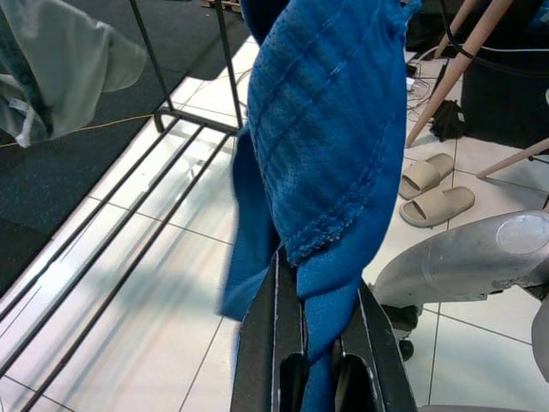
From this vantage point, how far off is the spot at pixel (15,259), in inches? 39.6 inches
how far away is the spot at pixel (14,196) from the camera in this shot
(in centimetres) 116.8 centimetres
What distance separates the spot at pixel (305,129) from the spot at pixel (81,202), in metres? 1.251 metres
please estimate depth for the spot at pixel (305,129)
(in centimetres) 7.2 centimetres
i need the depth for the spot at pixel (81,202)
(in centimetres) 114.2 centimetres
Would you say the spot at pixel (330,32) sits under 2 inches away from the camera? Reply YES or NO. NO
